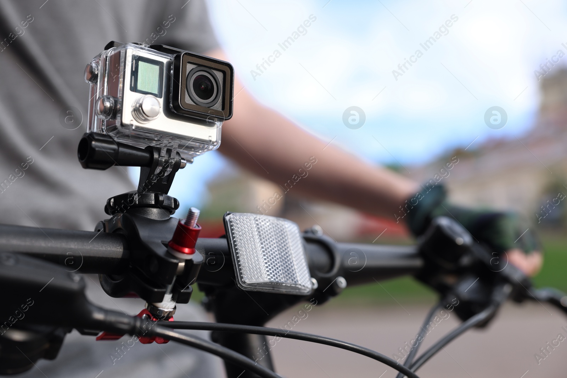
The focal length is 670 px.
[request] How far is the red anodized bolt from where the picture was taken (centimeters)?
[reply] roughly 32.6 cm
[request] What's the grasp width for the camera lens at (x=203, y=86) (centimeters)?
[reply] roughly 2.2 cm
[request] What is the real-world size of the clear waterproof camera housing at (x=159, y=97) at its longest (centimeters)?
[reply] roughly 7.4 cm
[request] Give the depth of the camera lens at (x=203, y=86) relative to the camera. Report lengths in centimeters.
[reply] roughly 34.9 cm
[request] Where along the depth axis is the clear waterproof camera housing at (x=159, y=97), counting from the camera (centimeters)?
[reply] roughly 33.5 cm
